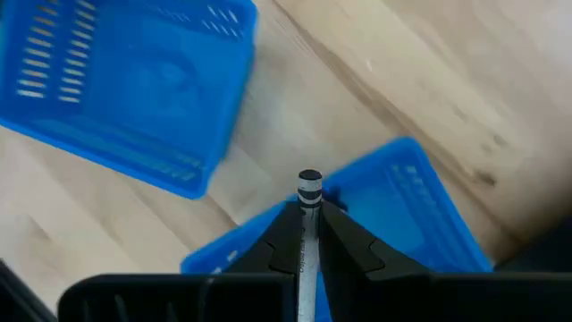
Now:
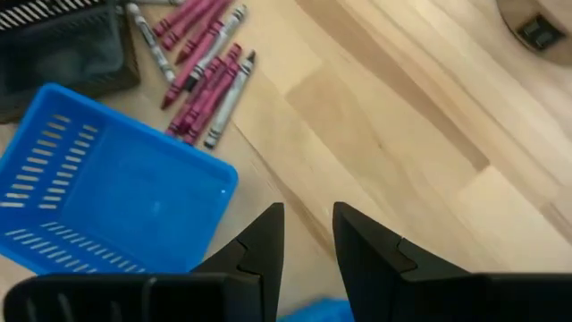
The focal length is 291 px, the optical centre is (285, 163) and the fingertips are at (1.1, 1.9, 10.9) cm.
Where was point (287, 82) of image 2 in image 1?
out of view
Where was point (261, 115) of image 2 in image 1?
out of view
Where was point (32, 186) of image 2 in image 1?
[44, 74]
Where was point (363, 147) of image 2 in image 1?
out of view
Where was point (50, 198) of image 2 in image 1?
[68, 89]
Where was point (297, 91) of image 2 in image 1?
out of view
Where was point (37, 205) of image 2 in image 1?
[58, 97]
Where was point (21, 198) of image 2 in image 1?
[36, 86]
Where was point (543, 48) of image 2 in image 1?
out of view
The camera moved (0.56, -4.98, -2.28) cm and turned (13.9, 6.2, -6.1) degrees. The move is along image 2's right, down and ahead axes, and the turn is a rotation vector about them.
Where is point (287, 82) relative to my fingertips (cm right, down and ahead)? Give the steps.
In image 1: out of view, so can't triangulate
Depth by eye ≈ 24.8 cm
Right of the camera = (x - centre x) * depth / focal length = (287 - 285) * 24.8 / 291 = 0.2 cm
Down from the camera = (y - centre y) * depth / focal length = (82 - 163) * 24.8 / 291 = -6.9 cm
From the fingertips = (right, down, depth) - fingertips = (0.2, -6.9, 24.8) - (1.1, 1.9, 10.9) = (-0.9, -8.8, 13.9) cm
Between the fingers? no
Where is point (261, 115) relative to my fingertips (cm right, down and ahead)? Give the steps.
In image 1: out of view, so can't triangulate
Depth by eye ≈ 24.5 cm
Right of the camera = (x - centre x) * depth / focal length = (261 - 285) * 24.5 / 291 = -2.0 cm
Down from the camera = (y - centre y) * depth / focal length = (115 - 163) * 24.5 / 291 = -4.0 cm
From the fingertips = (right, down, depth) - fingertips = (-2.0, -4.0, 24.5) - (1.1, 1.9, 10.9) = (-3.1, -5.9, 13.6) cm
Between the fingers? no
